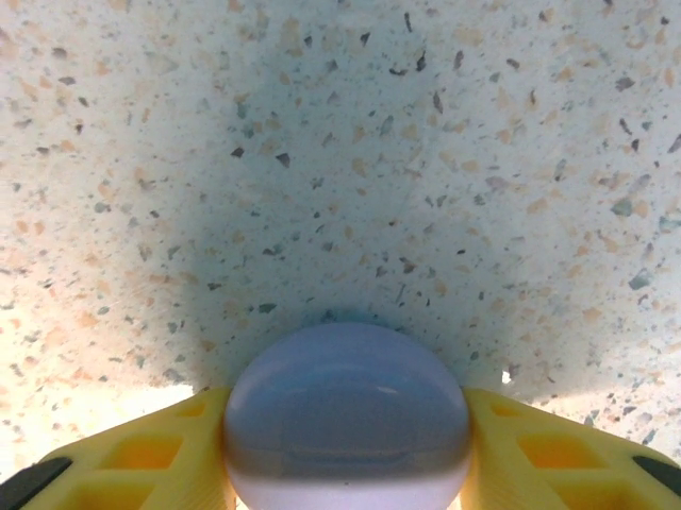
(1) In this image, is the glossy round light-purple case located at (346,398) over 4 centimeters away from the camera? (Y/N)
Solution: Y
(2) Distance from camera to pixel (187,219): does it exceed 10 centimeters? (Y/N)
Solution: N
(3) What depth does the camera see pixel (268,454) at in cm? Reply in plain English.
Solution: In camera coordinates, pixel (268,454) has a depth of 7.4 centimeters.
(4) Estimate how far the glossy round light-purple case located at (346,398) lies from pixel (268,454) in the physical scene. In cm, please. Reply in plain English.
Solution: Between pixel (268,454) and the glossy round light-purple case located at (346,398), the distance is 1.8 centimeters.
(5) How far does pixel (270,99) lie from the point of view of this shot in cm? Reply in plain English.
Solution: Relative to the camera, pixel (270,99) sits at a depth of 7.4 centimeters.
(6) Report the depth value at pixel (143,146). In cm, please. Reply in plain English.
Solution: The range from the camera to pixel (143,146) is 7.7 centimeters.
